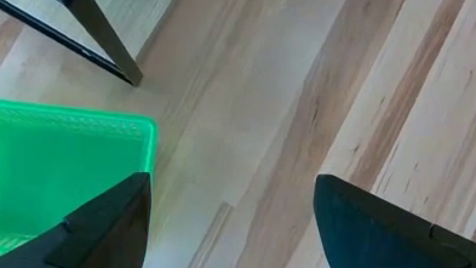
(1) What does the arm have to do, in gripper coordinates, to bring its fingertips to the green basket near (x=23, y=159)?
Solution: 15.5 centimeters to the left, then 7.7 centimeters down, then 18.6 centimeters forward
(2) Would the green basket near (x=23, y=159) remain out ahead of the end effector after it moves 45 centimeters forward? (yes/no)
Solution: No
